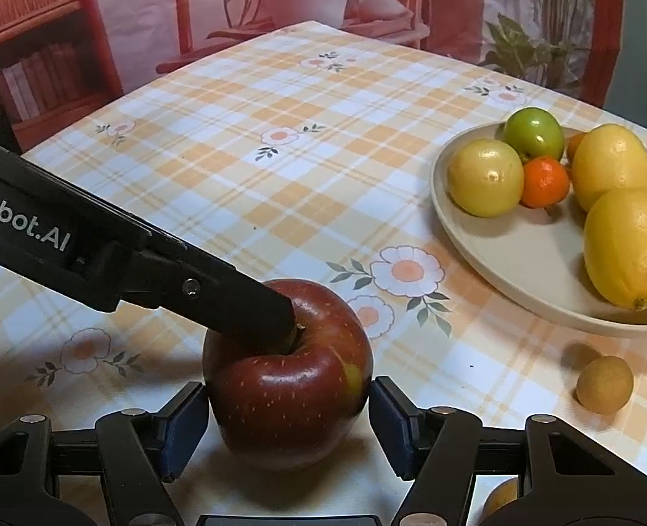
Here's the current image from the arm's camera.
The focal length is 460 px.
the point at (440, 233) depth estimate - 10in
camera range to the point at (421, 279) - 9in
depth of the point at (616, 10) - 29in
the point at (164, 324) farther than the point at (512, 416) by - 2in
